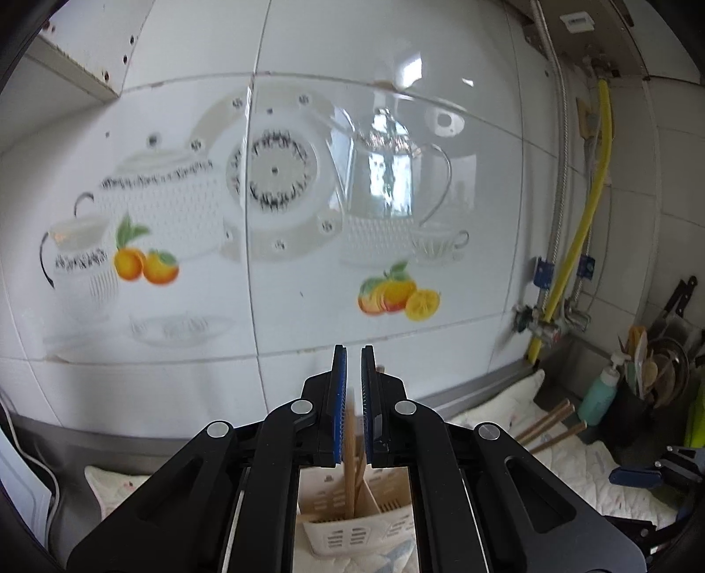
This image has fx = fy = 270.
Along the optical axis, what's the offset from the spot at (131, 309) to the spot at (443, 311) (centimetres)? Round it. Say it as you would aloud.
Thirteen centimetres
Along the optical axis, what's the offset from the spot at (359, 269) to the spot at (416, 348) (centimetres)? Round it. Say it as you would aloud.
Six centimetres
Along the optical axis, what's the offset from the spot at (254, 62) to the spot at (247, 405) (centimetres)? Round it. Say it as you would aloud.
Nine centimetres
How far into the scene is the spot at (245, 320), counting from the camera (centimetres)? Round it. Say it as you would aloud.
Twenty-two centimetres
Judging from the image, how far is the spot at (416, 348) from the spot at (247, 405) (centimetres)? Round it. Say it as you would aloud.
Twenty centimetres
How far does the spot at (443, 311) sit from the spot at (254, 62) (centimetres)? Round it. Say it as you would aloud.
Thirty-two centimetres
Taking depth into account, what's the distance between the spot at (359, 269) and the spot at (131, 309) (centimetres)? Round it. Say it as you would aloud.
Twenty-two centimetres
